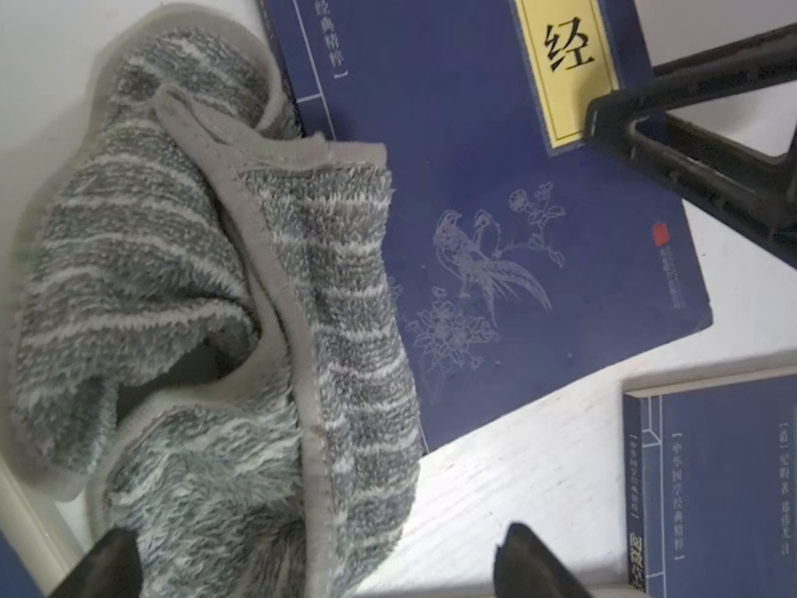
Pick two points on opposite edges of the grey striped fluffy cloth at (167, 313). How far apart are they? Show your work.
Actual size ~ 12.1 cm
Opposite edges: (18, 235), (421, 446)
Apparent size = sqrt((421 - 18)**2 + (446 - 235)**2) = 455 px
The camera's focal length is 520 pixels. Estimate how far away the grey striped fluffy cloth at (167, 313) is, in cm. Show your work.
Distance = focal length * actual size / apparent size = 520 * 12.1 / 455 = 13.8 cm
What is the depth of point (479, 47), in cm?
19.0
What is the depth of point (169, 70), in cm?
15.2
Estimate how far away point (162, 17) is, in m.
0.163
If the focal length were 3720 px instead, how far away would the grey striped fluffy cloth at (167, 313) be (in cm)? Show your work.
Distance = focal length * actual size / apparent size = 3720 * 12.1 / 455 = 98.9 cm
